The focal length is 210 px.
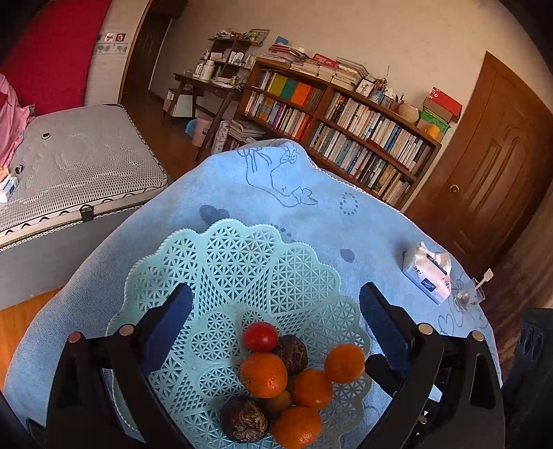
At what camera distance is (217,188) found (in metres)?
0.26

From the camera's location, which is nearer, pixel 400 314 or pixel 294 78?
pixel 400 314

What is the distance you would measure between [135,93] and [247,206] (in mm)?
4996

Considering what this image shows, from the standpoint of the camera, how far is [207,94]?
2367 millimetres

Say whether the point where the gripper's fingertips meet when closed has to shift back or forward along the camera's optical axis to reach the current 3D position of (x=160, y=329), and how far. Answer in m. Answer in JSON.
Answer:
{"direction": "back", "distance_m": 0.059}

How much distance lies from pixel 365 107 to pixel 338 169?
48.0 cm

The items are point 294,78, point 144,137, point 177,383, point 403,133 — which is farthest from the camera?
point 144,137

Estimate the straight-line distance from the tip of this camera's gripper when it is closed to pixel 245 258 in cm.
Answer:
6.2

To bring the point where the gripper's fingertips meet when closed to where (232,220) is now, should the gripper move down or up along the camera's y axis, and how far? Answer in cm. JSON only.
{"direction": "up", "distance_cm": 3.9}

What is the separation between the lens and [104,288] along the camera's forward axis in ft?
0.41

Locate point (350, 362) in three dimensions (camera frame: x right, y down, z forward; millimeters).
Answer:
(62, 111, 140)

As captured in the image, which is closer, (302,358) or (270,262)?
(302,358)

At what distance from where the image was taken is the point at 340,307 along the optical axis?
0.20 m

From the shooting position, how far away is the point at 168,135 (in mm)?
2122

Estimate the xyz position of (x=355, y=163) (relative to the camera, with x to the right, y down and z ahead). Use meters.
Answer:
(0.540, -0.419, 1.312)

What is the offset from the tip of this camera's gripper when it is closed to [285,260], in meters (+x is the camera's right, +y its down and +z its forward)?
(0.011, -0.003, 0.069)

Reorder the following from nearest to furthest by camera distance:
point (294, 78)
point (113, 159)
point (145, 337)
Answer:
point (145, 337) < point (113, 159) < point (294, 78)

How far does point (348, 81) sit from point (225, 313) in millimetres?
1468

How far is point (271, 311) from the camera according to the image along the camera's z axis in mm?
198

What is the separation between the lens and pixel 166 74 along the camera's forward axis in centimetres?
298.3

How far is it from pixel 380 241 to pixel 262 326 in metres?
0.35

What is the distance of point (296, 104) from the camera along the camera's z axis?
4.782 feet

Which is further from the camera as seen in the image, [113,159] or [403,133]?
[403,133]

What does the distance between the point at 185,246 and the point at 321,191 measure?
0.36 meters

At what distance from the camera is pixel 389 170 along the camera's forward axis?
3.825ft

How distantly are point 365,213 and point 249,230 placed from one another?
1.195 ft

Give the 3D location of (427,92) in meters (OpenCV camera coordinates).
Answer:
(0.959, -0.839, 0.867)
